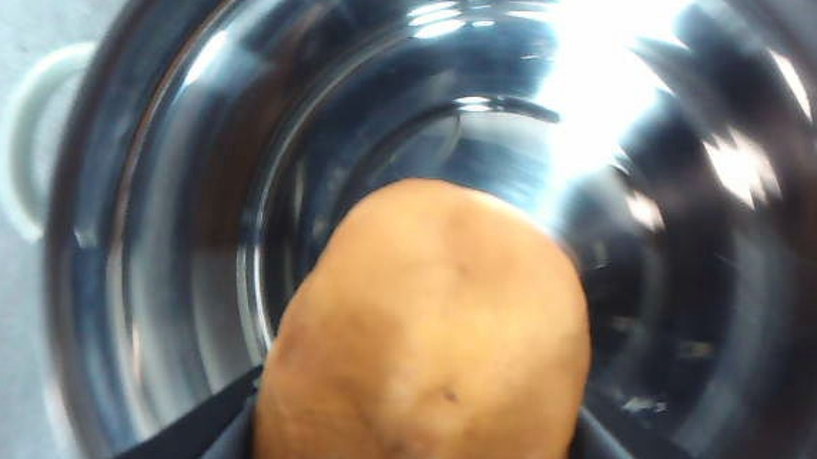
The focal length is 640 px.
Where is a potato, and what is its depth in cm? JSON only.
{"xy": [427, 365], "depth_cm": 9.0}
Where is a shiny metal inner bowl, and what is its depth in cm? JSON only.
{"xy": [620, 79], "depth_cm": 22.2}
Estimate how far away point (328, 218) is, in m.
0.251
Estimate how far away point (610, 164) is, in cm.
24.5
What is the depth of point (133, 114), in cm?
19.4
